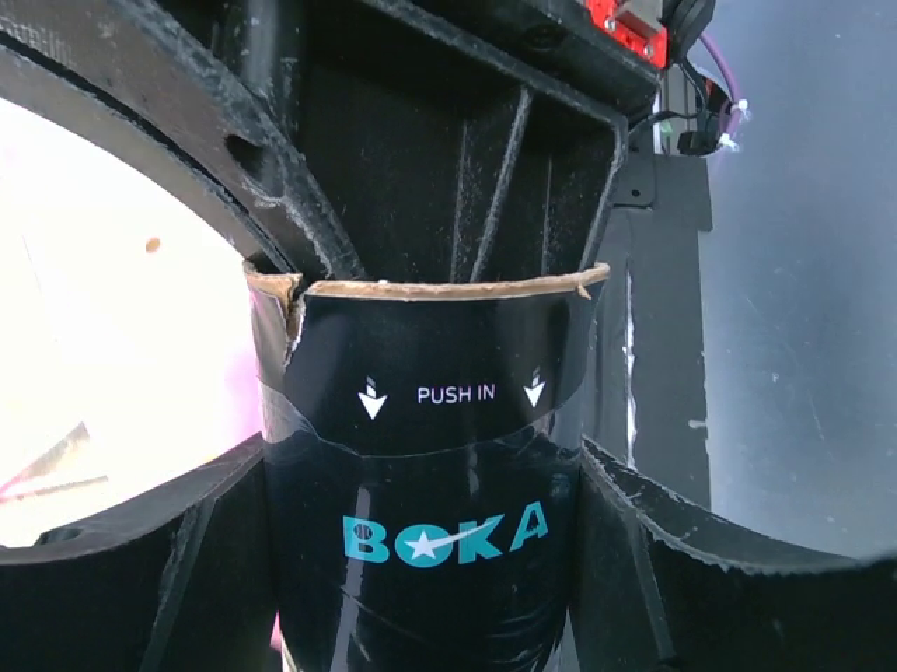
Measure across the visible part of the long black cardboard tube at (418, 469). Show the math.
Real size ≈ 5.8 cm
Edge pixels: (266, 470), (577, 468)
Size in the image = √((577 - 266)² + (470 - 468)²) = 311 px
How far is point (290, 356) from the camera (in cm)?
8.5
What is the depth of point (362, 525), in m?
0.087
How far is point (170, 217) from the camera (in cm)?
36.0
